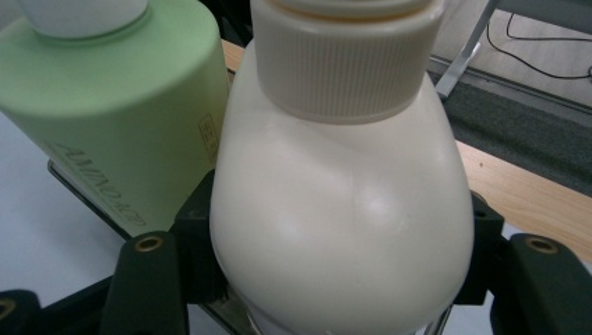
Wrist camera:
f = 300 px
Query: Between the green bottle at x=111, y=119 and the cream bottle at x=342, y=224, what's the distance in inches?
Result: 3.0 in
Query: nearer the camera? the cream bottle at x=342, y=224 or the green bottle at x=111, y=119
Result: the cream bottle
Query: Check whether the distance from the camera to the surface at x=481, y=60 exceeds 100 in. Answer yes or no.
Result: no
